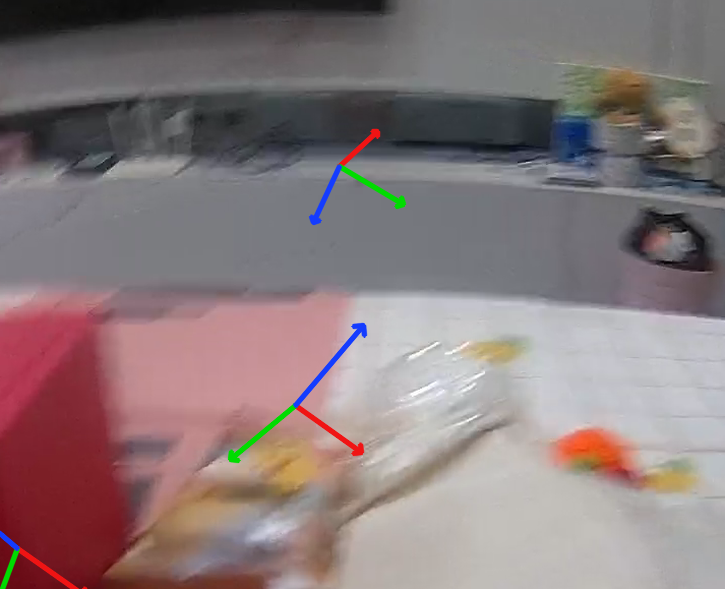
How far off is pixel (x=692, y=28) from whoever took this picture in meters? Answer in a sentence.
The camera is 1.77 m from pixel (x=692, y=28).

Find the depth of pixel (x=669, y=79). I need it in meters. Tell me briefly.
1.80 m, roughly.

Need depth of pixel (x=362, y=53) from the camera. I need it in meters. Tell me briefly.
1.86 m from the camera.

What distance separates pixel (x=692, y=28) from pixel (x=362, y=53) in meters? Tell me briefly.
roughly 0.85 m

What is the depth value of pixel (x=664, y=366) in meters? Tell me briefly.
Depth: 0.52 m.

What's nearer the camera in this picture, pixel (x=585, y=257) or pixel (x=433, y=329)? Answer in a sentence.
Pixel (x=433, y=329) sits closer.

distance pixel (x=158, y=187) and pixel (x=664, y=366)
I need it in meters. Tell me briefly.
roughly 1.43 m

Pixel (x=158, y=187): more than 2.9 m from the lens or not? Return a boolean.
false

